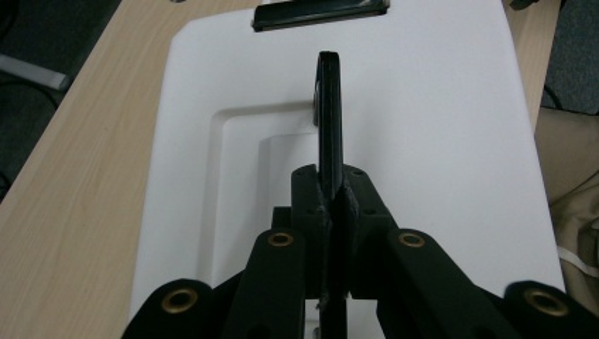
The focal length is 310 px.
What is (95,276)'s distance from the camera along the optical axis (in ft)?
1.200

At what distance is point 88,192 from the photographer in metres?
0.397

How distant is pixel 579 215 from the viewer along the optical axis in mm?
404

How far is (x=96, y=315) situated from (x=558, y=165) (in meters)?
0.635

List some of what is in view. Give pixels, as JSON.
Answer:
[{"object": "black handle", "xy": [328, 119]}]

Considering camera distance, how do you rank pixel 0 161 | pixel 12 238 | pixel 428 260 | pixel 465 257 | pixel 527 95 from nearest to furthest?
pixel 428 260 → pixel 465 257 → pixel 527 95 → pixel 12 238 → pixel 0 161

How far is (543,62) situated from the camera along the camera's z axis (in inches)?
14.66

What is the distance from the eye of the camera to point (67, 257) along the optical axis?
1.238ft

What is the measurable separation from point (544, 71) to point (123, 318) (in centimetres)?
57.7

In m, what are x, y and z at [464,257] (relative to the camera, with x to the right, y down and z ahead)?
(0.060, 0.032, 0.112)

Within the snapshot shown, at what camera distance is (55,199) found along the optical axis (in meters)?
0.400

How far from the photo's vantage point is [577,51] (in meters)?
1.060

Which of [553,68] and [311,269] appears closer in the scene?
[311,269]

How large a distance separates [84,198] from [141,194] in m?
0.082

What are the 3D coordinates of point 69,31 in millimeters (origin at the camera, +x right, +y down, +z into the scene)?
(-1077, -647, 1425)

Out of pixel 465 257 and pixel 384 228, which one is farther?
pixel 465 257

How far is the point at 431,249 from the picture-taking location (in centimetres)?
6.7

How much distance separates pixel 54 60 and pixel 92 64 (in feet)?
4.234
